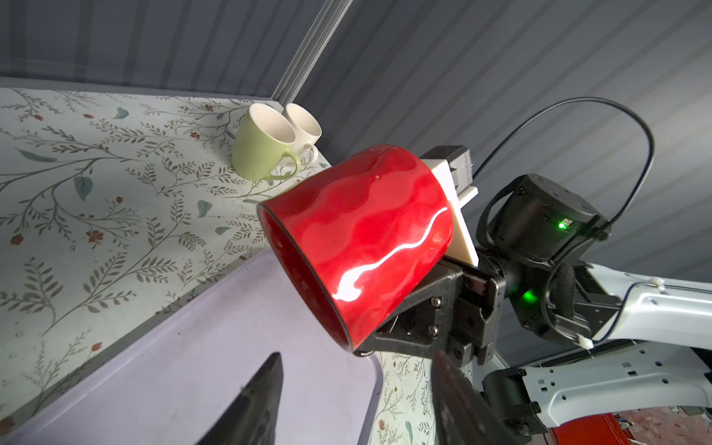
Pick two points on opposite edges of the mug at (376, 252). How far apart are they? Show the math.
Real size ≈ 7.2 cm
Edges: (330, 168), (402, 300)
Size in the image = √((402 − 330)² + (300 − 168)²) = 150 px
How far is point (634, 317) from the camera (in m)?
0.241
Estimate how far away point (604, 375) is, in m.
0.338
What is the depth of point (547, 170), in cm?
54.3
